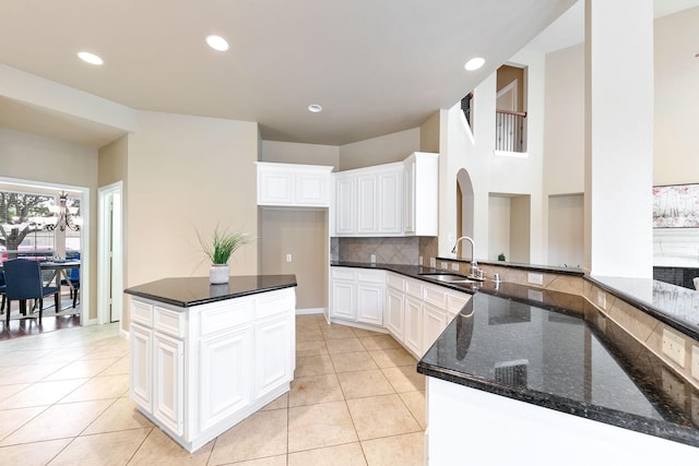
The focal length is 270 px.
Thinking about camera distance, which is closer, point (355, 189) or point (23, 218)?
point (355, 189)

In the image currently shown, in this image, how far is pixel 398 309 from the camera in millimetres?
3346

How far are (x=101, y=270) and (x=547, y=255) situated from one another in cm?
859

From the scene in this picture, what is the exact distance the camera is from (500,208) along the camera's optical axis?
6770mm

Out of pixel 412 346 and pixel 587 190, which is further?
pixel 412 346

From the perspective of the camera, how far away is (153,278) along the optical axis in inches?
138

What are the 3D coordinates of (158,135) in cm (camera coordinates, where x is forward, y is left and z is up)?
(353, 246, 125)

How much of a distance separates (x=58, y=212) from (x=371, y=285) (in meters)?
6.96

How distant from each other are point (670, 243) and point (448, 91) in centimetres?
508

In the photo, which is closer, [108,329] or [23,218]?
[108,329]

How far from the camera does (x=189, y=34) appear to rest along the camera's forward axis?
218cm

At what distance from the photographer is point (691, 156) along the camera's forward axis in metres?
4.71

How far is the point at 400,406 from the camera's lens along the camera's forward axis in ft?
6.98

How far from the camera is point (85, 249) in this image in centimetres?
404

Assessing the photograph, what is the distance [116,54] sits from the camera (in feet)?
7.91

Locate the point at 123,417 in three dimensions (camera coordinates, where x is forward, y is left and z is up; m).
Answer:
(2.01, 1.65, -1.35)

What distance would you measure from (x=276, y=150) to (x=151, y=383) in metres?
3.64

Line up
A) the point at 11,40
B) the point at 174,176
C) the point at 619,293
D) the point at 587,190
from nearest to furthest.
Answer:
1. the point at 619,293
2. the point at 587,190
3. the point at 11,40
4. the point at 174,176

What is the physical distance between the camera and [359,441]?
70.0 inches

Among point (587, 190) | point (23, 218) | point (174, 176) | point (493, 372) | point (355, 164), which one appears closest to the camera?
point (493, 372)

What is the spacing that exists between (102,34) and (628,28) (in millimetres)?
3775

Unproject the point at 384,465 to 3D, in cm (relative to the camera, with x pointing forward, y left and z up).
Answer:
(159, -21, -135)

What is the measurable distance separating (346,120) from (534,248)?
520 centimetres
